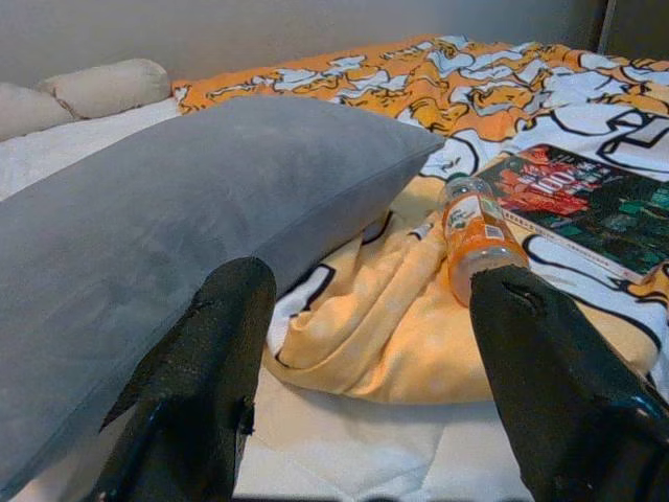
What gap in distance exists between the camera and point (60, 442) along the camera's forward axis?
0.731 ft

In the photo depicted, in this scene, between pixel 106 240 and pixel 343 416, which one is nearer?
pixel 106 240

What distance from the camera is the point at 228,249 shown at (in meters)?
0.288

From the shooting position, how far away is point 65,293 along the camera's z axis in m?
0.240

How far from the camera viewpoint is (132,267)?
0.254m

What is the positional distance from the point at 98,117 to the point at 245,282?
114.2cm

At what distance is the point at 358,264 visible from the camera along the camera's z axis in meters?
0.380

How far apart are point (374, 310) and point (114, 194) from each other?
0.625 ft

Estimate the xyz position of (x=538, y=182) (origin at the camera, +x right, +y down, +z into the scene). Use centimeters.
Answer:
(21.2, -7.4, 45.1)

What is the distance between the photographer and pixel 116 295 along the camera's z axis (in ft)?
0.805

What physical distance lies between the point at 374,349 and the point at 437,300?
0.065m

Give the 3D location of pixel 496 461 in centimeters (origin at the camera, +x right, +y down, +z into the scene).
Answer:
(10.4, 13.9, 28.3)

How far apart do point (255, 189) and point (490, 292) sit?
0.782 ft

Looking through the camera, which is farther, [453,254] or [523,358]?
[453,254]

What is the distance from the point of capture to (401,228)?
43.2 cm

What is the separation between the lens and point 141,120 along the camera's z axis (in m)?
0.938

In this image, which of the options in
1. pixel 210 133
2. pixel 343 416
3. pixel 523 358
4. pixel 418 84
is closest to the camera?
pixel 523 358

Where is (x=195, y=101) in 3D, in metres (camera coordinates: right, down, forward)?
(-0.331, -0.350, 0.988)

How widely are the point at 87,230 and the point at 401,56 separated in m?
1.027

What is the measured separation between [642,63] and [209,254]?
36.09 inches

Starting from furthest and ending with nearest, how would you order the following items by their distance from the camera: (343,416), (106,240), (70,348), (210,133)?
(210,133), (343,416), (106,240), (70,348)

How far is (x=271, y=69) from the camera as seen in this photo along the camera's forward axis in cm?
116.4

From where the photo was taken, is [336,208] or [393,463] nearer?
[393,463]
